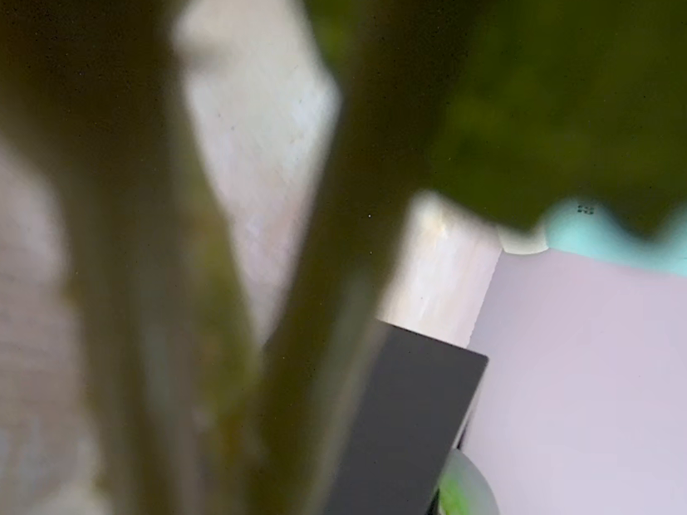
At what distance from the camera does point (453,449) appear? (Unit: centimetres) 15.2 centimetres, roughly.
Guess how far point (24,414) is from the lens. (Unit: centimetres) It's about 8.2 centimetres away.
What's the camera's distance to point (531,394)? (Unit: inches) Close to 27.4 inches.
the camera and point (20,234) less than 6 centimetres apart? Nope
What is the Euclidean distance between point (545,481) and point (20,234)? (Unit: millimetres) It comes to 685 millimetres.
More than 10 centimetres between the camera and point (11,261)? Nope
